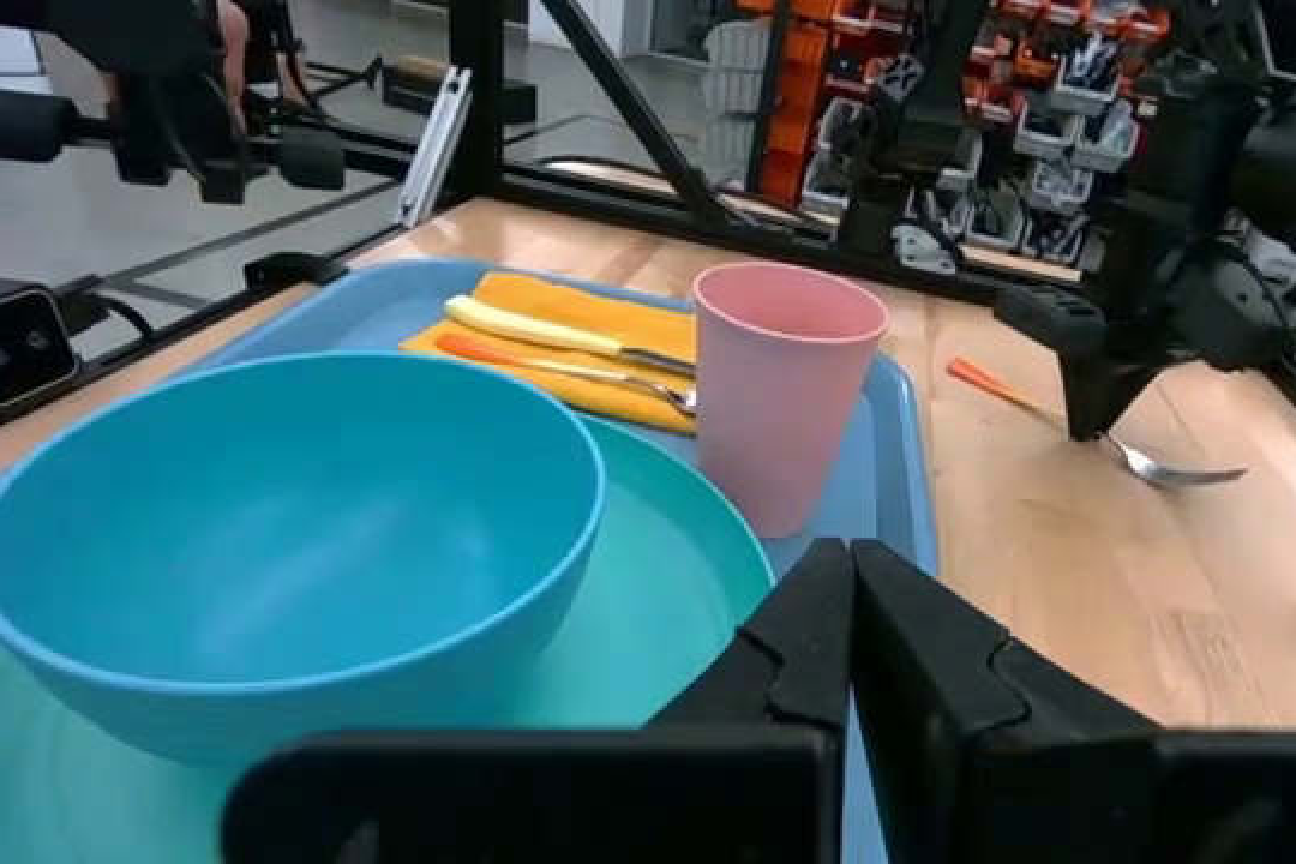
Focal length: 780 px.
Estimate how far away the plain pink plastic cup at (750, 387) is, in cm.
31.9
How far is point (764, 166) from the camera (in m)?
2.55
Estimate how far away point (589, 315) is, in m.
0.48
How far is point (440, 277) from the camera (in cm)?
50.1
